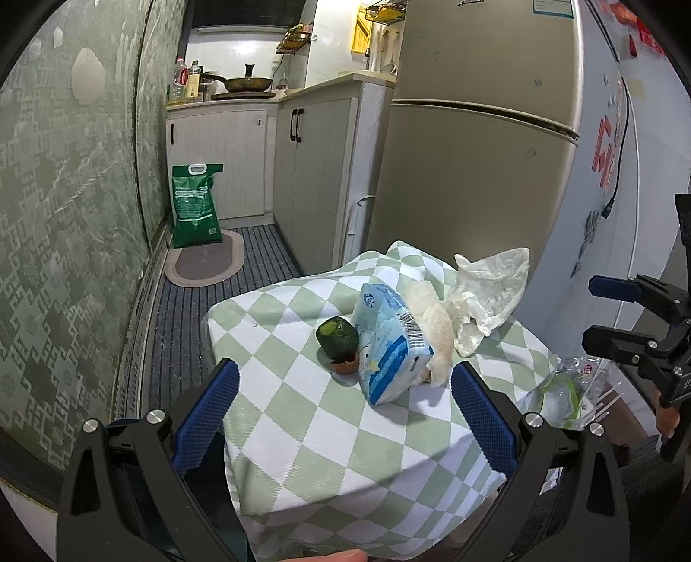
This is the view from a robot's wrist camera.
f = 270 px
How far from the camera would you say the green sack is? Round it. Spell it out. one hundred thirteen centimetres
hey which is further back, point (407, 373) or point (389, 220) point (389, 220)
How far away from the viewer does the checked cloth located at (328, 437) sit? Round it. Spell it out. fourteen centimetres
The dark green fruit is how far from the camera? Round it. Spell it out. eighteen centimetres
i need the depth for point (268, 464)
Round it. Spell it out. twelve centimetres
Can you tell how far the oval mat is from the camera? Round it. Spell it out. one hundred seven centimetres
